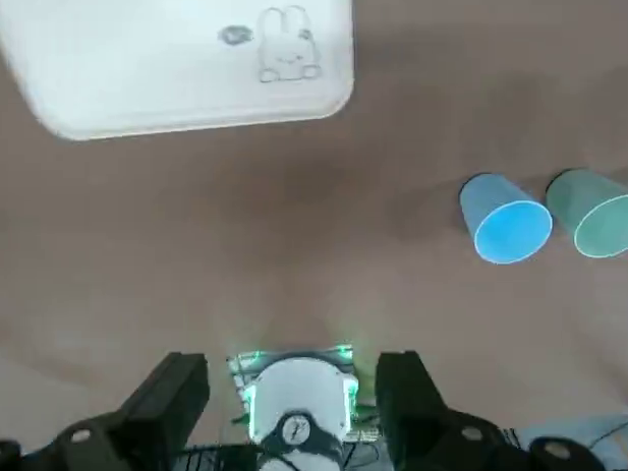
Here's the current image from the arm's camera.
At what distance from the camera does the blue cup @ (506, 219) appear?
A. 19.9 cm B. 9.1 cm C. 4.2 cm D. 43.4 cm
D. 43.4 cm
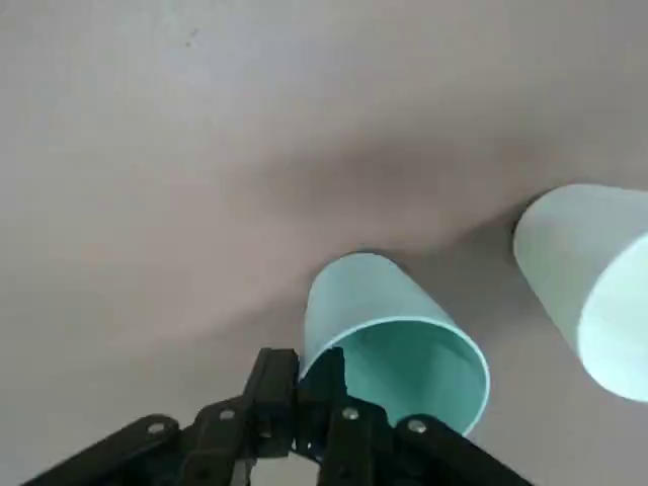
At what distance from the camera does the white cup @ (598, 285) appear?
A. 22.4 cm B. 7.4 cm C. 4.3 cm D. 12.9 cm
D. 12.9 cm
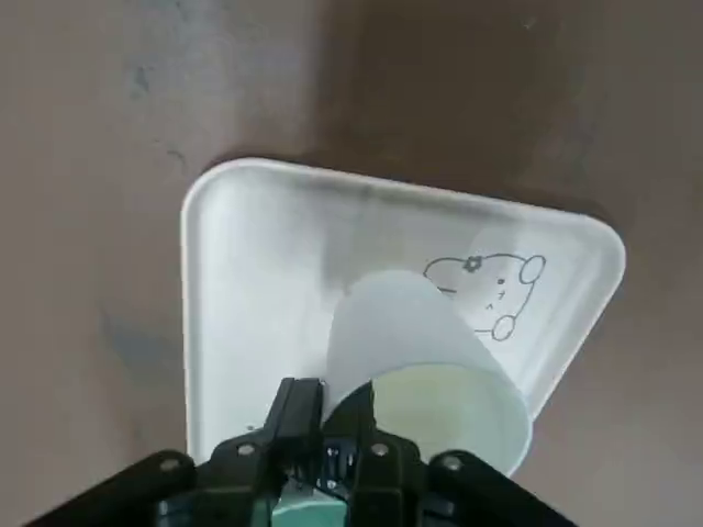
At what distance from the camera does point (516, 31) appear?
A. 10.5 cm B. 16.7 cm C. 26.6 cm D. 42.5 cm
B. 16.7 cm
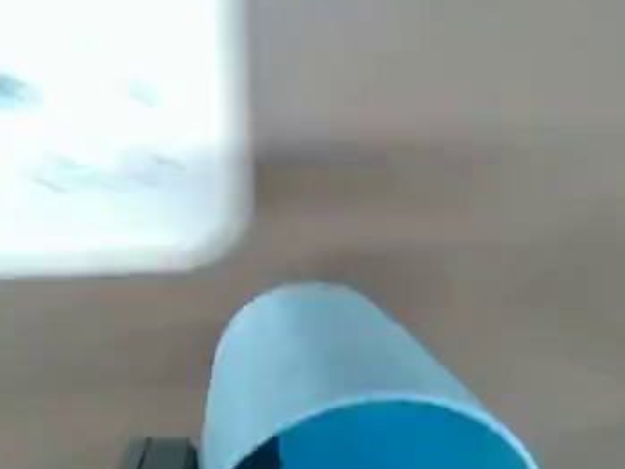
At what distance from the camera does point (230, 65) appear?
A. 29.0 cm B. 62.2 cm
A. 29.0 cm
